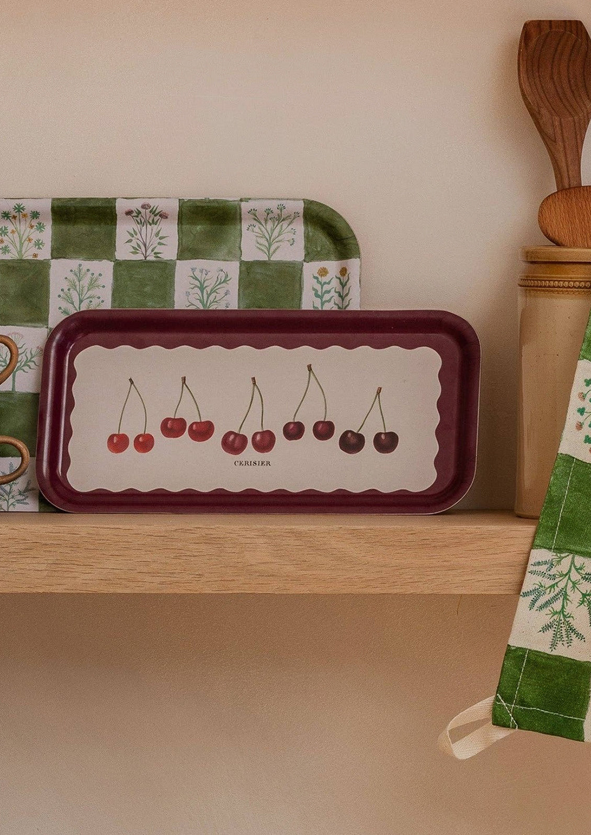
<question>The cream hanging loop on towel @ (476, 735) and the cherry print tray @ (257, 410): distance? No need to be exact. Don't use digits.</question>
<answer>twenty-eight centimetres</answer>
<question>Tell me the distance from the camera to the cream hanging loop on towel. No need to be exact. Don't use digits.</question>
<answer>eighty-four centimetres</answer>
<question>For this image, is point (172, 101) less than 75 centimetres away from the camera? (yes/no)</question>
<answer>no</answer>
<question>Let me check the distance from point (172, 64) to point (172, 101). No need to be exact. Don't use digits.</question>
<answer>three centimetres</answer>
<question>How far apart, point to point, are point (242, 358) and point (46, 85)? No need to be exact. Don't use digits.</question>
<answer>twenty-seven centimetres</answer>
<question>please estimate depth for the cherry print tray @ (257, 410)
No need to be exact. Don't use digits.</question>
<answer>ninety-two centimetres</answer>
